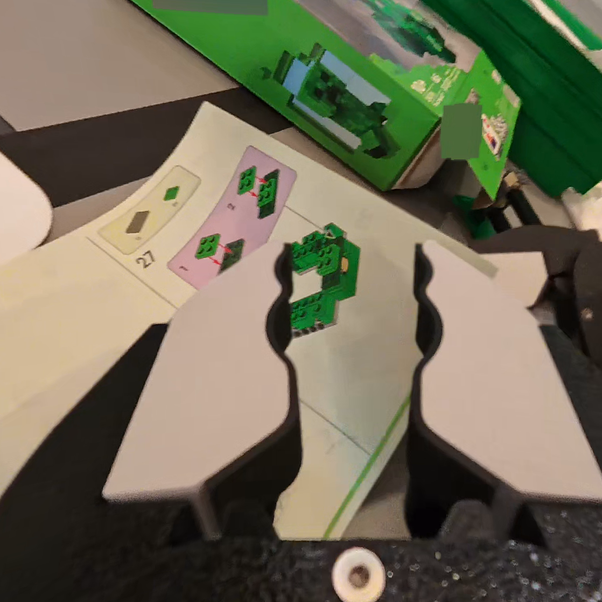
Input: Estimate how far the surface at (463, 363) lies from the surface at (167, 55) in the physical scene.
A. 26.2 inches
B. 53.7 inches
C. 12.8 inches
Output: C.
Input: Of the two, the surface at (463, 363) and the surface at (399, 334), which one is farther back?
A. the surface at (399, 334)
B. the surface at (463, 363)
Output: A.
Input: Which is closest to the camera between the surface at (392, 457) and the surface at (593, 208)?
A. the surface at (593, 208)
B. the surface at (392, 457)
Output: B.
Input: Quick one: depth of the surface at (233, 362)?
A. 5.6 inches
B. 3.4 inches
C. 1.3 inches
D. 2.1 inches
Output: B.
Input: Checking: how far is the surface at (233, 362) from the surface at (447, 478)?
A. 1.2 inches
B. 2.5 inches
C. 1.7 inches
D. 3.6 inches
Output: C.
Input: Guess how far the surface at (167, 55) is from the lens.
A. 2.6 inches
B. 12.4 inches
C. 5.7 inches
Output: B.
